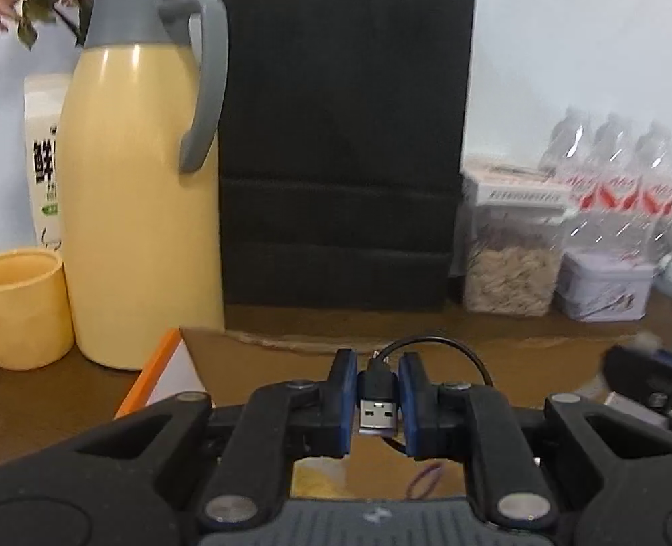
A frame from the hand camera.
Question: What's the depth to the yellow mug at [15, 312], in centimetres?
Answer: Estimated at 34cm.

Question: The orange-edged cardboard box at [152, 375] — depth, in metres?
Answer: Roughly 0.26m from the viewpoint.

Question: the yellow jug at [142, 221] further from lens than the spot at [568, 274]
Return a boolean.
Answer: false

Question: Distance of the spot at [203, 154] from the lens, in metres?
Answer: Depth: 0.34m.

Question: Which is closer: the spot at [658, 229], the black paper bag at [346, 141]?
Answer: It's the black paper bag at [346, 141].

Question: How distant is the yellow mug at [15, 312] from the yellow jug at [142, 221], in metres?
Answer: It comes to 0.14m.

